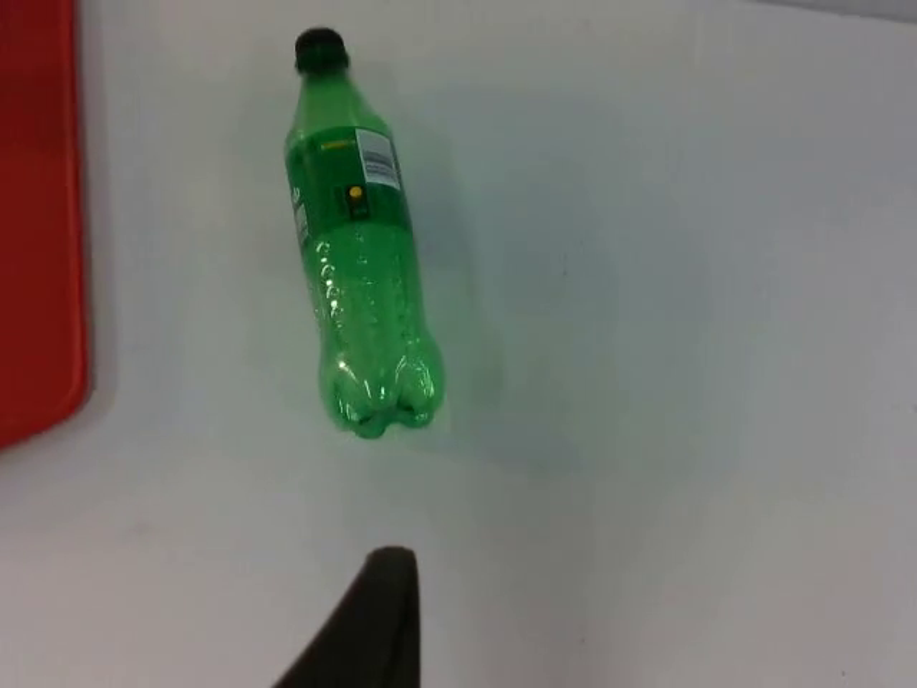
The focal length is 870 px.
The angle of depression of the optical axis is 64°.
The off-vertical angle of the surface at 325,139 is 78°.
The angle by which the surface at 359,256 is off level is 13°.
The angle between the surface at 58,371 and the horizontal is 8°.
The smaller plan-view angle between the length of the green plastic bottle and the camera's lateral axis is 79°.
